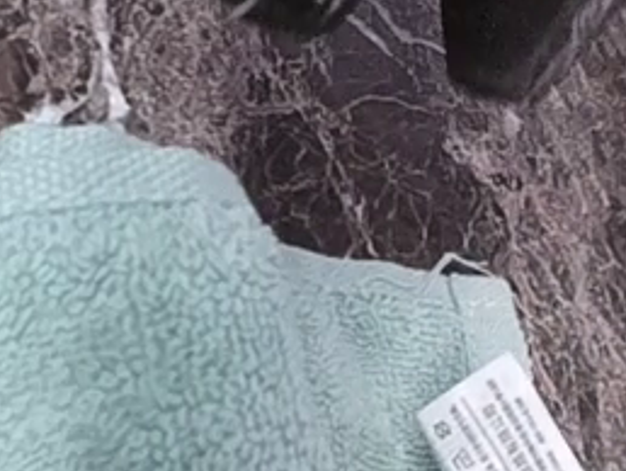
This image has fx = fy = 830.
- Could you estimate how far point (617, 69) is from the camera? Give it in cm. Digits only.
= 27.6
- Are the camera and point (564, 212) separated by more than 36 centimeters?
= no
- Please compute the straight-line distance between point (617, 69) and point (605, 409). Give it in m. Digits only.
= 0.131
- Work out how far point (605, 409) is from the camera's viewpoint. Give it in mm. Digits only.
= 197
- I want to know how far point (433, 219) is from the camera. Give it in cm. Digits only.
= 18.9
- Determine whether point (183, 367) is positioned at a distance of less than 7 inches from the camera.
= yes
